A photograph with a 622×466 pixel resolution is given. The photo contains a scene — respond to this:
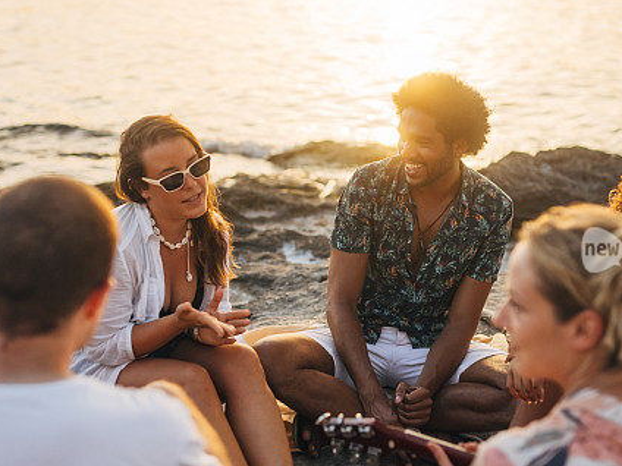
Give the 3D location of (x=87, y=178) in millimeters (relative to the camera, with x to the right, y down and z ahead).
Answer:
(-2568, -630, 10242)

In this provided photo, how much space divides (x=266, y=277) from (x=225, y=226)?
234 cm

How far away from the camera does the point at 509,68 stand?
1976 cm

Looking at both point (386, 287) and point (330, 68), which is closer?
point (386, 287)

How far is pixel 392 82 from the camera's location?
704 inches

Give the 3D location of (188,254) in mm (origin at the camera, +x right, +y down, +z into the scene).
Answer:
(-485, 85, 3522)

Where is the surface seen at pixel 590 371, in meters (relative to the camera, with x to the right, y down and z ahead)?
(0.55, 0.27, 1.75)

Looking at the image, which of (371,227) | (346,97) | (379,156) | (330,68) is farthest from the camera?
(330,68)

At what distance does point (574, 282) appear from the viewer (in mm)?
1681

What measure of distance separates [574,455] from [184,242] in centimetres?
217

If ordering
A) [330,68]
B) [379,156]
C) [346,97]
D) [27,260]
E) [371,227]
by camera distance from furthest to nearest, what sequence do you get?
[330,68], [346,97], [379,156], [371,227], [27,260]

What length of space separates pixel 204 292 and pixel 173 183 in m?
0.51

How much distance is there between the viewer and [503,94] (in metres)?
16.8

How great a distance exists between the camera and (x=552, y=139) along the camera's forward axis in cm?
1340

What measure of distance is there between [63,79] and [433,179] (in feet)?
47.5

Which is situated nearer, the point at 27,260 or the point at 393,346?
the point at 27,260

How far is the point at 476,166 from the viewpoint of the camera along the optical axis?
387 inches

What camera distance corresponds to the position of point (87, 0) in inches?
1194

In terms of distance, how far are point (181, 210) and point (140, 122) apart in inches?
14.5

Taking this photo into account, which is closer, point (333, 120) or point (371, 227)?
point (371, 227)

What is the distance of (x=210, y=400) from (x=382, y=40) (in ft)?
71.8

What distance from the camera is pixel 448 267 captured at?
375 centimetres

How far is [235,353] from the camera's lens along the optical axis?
3199mm
